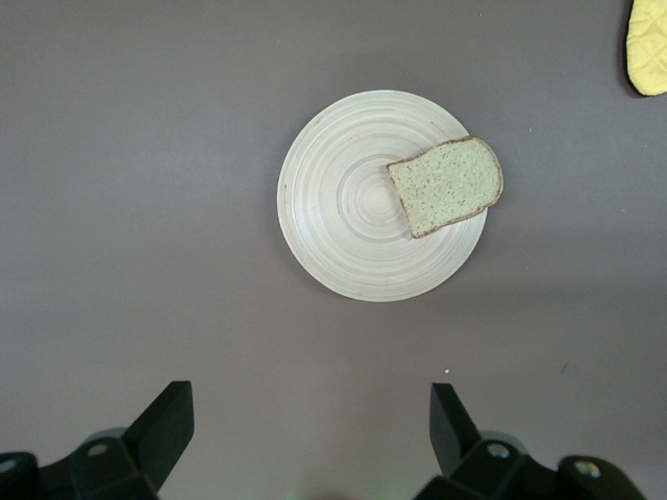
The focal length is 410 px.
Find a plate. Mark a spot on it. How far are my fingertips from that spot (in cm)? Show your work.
Where the fingertips would meet: at (311, 407), depth ≈ 16.4 cm
Plate: at (343, 207), depth ≈ 61.4 cm
Ahead = object depth - fingertip depth = 61.4 - 16.4 = 45.0 cm
Right of the fingertips ≈ 2.0 cm
Down from the fingertips ≈ -13.3 cm
Distance = sqrt(ahead^2 + right^2 + down^2) = sqrt(45.0^2 + 2.0^2 + (-13.3)^2) = 47.0 cm
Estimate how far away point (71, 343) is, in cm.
67.6
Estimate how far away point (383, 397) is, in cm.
66.9
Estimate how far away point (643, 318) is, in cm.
62.8
